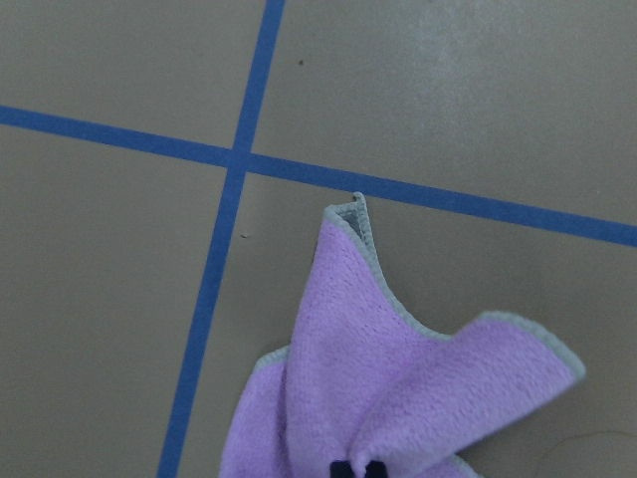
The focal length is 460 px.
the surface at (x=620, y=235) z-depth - 220 mm
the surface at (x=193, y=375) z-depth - 229 mm
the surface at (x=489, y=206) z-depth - 225 mm
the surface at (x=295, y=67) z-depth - 238 mm
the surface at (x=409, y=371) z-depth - 197 mm
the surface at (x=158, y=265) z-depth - 235 mm
